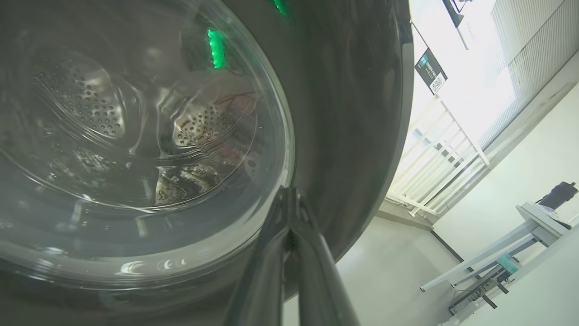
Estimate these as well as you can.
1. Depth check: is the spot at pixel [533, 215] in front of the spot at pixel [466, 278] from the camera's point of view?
yes
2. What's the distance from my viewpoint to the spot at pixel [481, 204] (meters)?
2.54 metres
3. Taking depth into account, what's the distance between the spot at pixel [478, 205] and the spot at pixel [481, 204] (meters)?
0.03 metres
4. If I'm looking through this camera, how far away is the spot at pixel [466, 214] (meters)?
2.62 metres
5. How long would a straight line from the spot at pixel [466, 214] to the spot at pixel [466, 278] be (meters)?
1.10 metres
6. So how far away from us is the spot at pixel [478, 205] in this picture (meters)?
2.57 metres
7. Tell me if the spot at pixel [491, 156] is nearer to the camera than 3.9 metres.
yes
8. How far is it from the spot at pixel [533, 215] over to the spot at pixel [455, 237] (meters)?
1.64 metres
